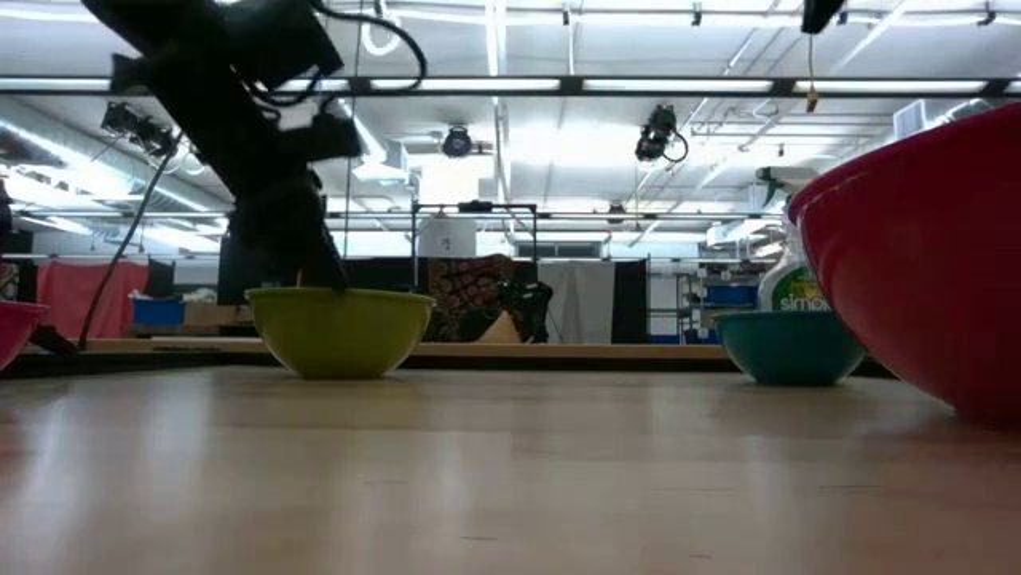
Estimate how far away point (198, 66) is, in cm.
36.5
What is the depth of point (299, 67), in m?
0.391
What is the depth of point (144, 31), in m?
0.371
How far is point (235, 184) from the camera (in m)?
0.394
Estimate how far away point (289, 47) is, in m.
0.375
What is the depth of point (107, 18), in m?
0.362
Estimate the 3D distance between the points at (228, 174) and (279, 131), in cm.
5.0
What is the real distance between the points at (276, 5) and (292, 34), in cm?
2.1
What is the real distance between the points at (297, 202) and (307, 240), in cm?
6.8
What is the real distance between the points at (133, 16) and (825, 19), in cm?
45.3
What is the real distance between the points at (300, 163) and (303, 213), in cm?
7.1
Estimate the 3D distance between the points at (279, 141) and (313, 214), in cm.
6.4
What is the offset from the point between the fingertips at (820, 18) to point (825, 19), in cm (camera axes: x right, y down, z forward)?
0.9, -0.5, 1.1
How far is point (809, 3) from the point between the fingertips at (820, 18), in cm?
1.9
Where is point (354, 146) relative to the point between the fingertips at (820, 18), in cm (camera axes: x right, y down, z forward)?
-29.4, 3.5, 13.0
